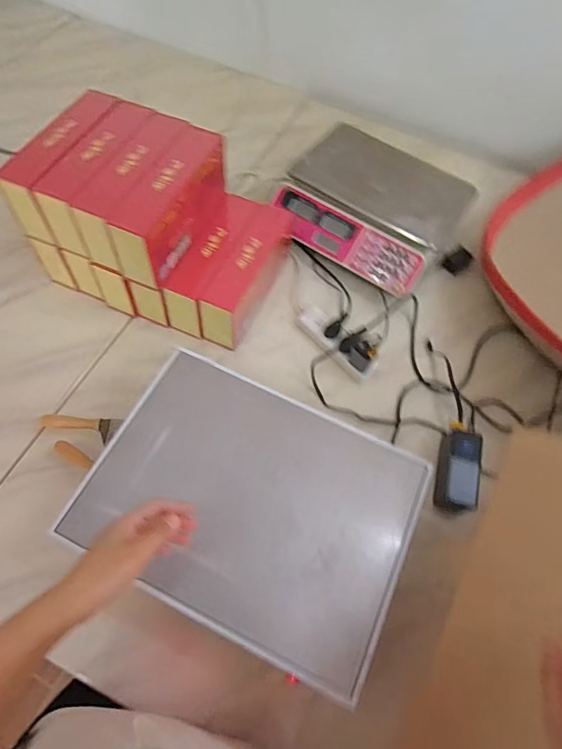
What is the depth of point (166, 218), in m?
0.692
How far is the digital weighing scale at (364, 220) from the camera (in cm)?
93.3
